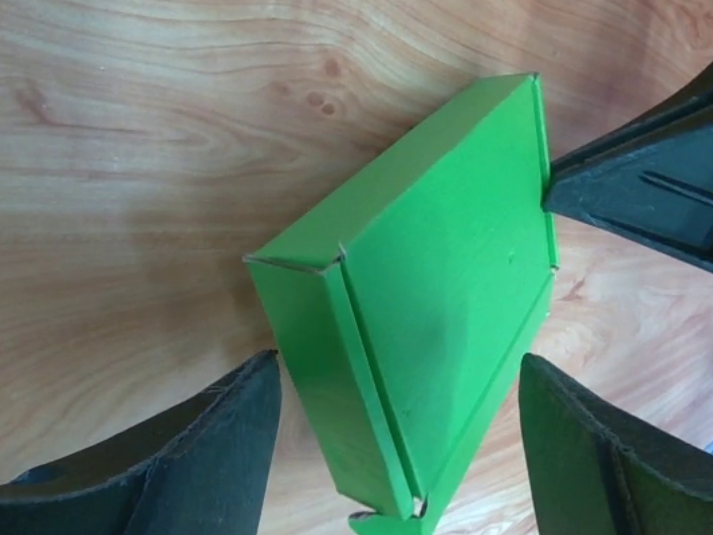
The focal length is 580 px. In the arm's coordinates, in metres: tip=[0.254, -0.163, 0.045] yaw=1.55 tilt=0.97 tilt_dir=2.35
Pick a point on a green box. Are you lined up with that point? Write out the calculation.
Green box: pixel (406, 276)
Spot straight below the gripper: (397, 364)
Offset right in the picture: about -0.001 m
Offset up in the picture: about 0.024 m
Picture right, in the arm's axes = (cos(yaw), sin(yaw)) = (cos(1.55), sin(1.55)) = (0.021, 1.000)
Picture up, in the arm's axes = (-sin(yaw), cos(yaw)) = (-1.000, 0.021)
Move = offset right * picture right + offset up * picture up = -0.001 * (0.021, 1.000) + 0.024 * (-1.000, 0.021) = (-0.024, 0.000) m
Goal = tip + move = (0.254, -0.163) + (-0.024, 0.000) = (0.230, -0.163) m
Distance to move = sqrt((-0.024)^2 + 0.000^2) = 0.024 m
Lined up (within 0.02 m)? 0.024 >= 0.02, so no
